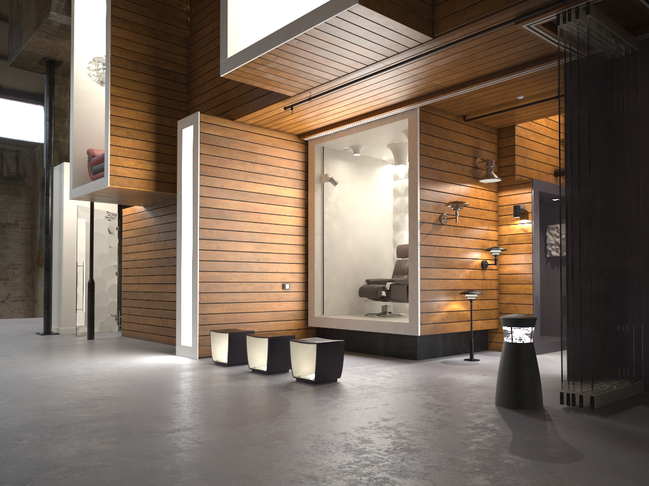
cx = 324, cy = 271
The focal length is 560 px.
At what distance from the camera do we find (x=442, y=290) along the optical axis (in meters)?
6.87

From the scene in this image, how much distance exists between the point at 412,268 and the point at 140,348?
4.09 m

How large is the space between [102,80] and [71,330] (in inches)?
188

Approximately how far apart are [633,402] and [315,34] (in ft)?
13.0

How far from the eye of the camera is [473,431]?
3516 mm

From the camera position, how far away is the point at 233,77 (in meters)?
5.80

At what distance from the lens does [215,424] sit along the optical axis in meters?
3.71

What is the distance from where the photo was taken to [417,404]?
4.31m

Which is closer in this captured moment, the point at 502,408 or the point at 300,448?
the point at 300,448

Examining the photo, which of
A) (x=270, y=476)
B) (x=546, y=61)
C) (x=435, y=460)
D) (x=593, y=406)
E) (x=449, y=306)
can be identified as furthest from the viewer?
(x=449, y=306)

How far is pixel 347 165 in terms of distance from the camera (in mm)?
8439

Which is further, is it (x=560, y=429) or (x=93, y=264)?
(x=93, y=264)

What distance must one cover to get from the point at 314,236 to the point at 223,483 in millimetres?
5599

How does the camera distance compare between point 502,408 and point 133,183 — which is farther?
point 133,183

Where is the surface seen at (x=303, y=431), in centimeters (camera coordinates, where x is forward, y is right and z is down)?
(353, -13, 101)

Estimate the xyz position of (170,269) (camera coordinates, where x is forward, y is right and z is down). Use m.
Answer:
(8.59, -2.36, -0.03)

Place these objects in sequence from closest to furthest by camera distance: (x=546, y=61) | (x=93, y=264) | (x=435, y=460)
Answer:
(x=435, y=460) → (x=546, y=61) → (x=93, y=264)

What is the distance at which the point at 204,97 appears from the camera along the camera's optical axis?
7.87 metres

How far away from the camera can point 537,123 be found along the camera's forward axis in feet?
26.1

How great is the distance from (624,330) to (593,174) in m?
1.28

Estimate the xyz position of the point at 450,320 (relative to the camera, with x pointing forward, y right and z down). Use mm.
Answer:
(6979, 1572, 616)

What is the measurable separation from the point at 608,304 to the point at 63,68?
34.6ft

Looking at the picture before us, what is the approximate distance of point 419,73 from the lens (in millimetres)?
5693
